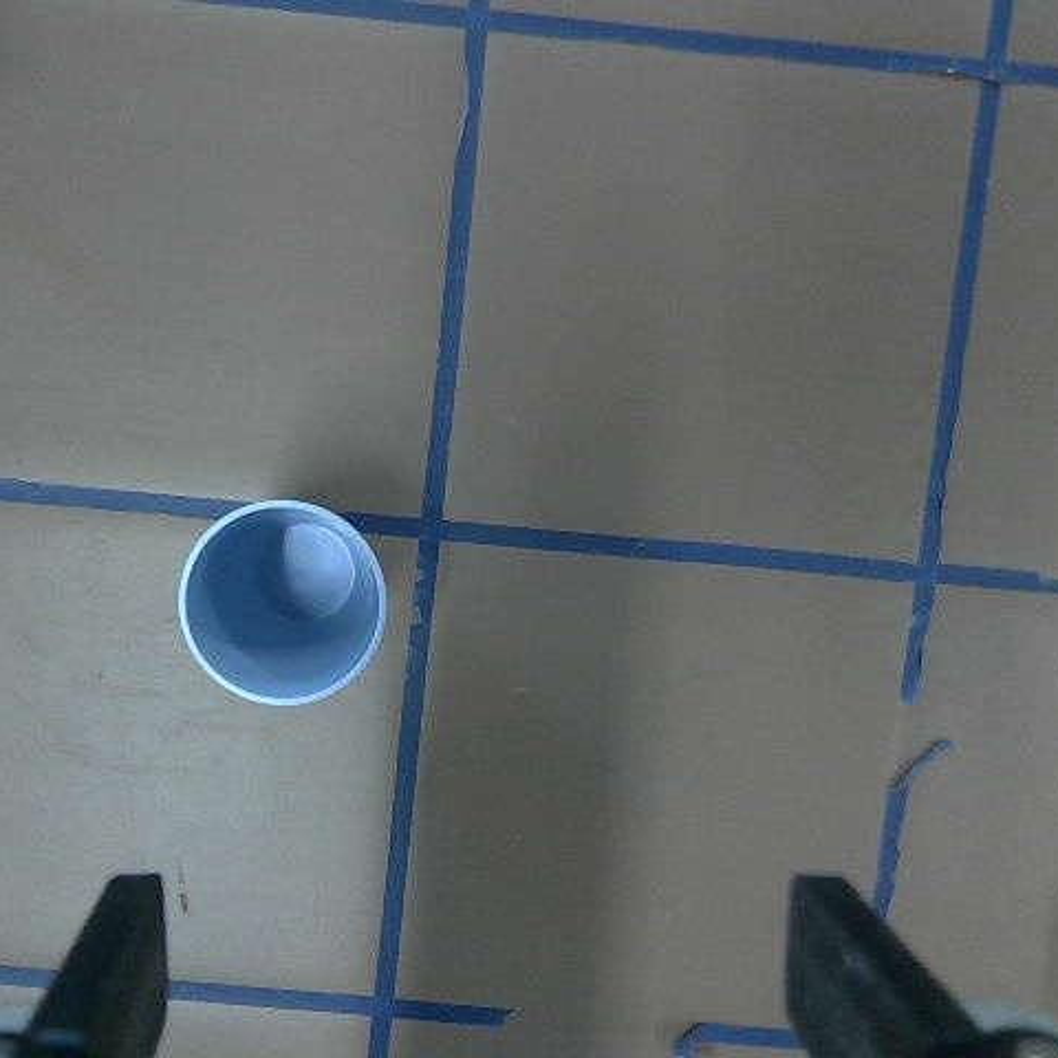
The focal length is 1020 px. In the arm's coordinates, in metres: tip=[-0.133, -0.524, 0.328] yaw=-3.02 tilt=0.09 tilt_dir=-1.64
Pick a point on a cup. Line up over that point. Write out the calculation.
Cup: pixel (283, 605)
Spot straight below the gripper: (410, 636)
Error right in the picture ≈ -0.061 m
Error up in the picture ≈ 0.018 m
Picture right, in the arm's axes = (cos(yaw), sin(yaw)) = (cos(-3.02), sin(-3.02)) = (-0.993, -0.121)
Picture up, in the arm's axes = (-sin(yaw), cos(yaw)) = (0.121, -0.993)
Move = error right × picture right + error up × picture up = -0.061 × (-0.993, -0.121) + 0.018 × (0.121, -0.993) = (0.063, -0.010) m
New position = tip + move = (-0.133, -0.524) + (0.063, -0.010) = (-0.070, -0.534) m
Distance to move = √(0.063² + (-0.010)²) = 0.064 m
Lined up before moving (within 0.02 m)? 0.064 ≥ 0.02, so no
